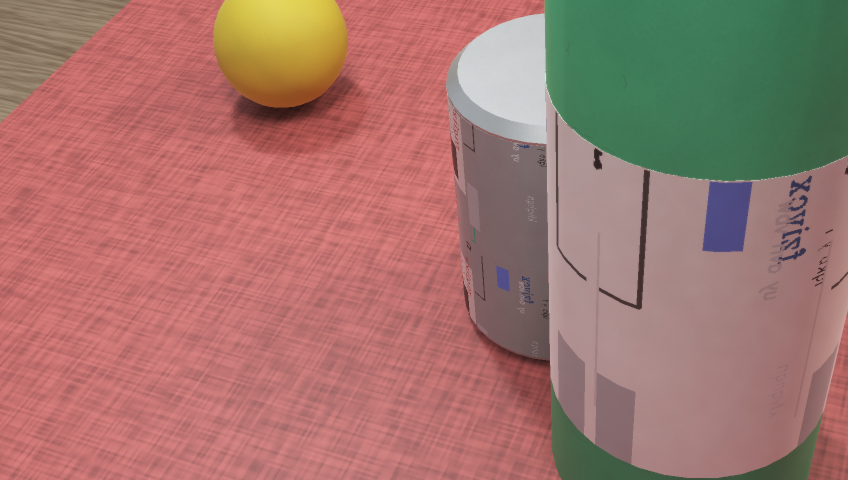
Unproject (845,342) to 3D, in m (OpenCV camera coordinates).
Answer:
(0.156, 0.038, 0.430)

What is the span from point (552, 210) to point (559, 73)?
0.050 meters

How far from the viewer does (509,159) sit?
0.370 metres

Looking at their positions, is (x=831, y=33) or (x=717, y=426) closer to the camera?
(x=831, y=33)

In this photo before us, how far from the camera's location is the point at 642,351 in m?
0.314

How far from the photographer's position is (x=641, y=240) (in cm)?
28.8

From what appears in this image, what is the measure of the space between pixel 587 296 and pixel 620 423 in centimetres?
4.6

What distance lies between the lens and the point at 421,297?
465 mm

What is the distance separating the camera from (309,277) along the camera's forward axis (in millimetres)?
480

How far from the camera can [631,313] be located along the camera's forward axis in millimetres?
307

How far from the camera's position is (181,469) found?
0.412 meters

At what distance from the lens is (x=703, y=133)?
259mm

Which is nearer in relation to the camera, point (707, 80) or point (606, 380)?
point (707, 80)

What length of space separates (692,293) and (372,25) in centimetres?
36.3

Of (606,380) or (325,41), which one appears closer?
(606,380)

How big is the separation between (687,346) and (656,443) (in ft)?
0.145

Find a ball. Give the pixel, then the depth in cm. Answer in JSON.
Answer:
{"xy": [280, 48], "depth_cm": 52.5}

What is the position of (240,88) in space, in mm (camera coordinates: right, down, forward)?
(-86, -71, 545)
